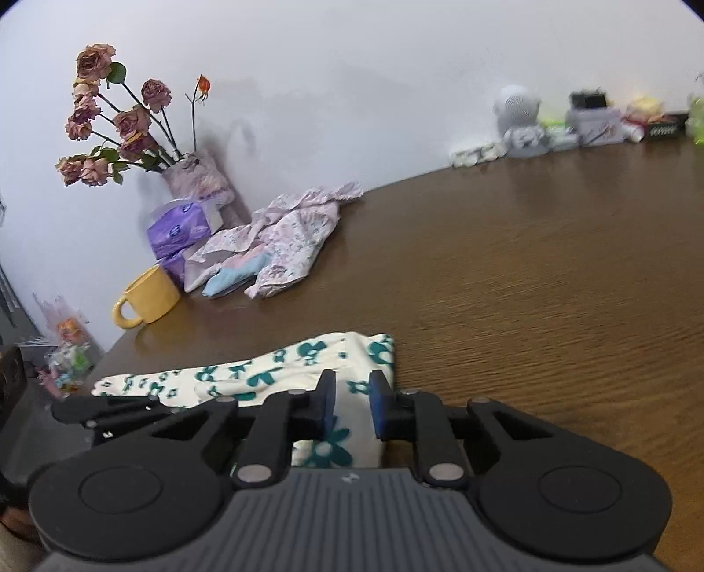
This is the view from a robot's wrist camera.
Q: Next: the spot at column 503, row 216 or the spot at column 506, row 66, which is closer to the camera?
A. the spot at column 506, row 66
B. the spot at column 503, row 216
A: B
Q: how about the spot at column 301, row 184, is it farther than 60 inches from the camera
A. No
B. Yes
A: A
Q: What's the range from the camera to the spot at column 480, row 415?
A. 3.2 inches
B. 2.0 inches
A: A
Q: Depth order question: does the spot at column 170, row 155 come after the spot at column 419, row 26 going away from the camera?
A. No
B. Yes
A: B
Q: What's the distance to the spot at column 580, row 397 from the camera position?
A. 2.7 inches
B. 5.4 inches
C. 1.3 inches
A: B
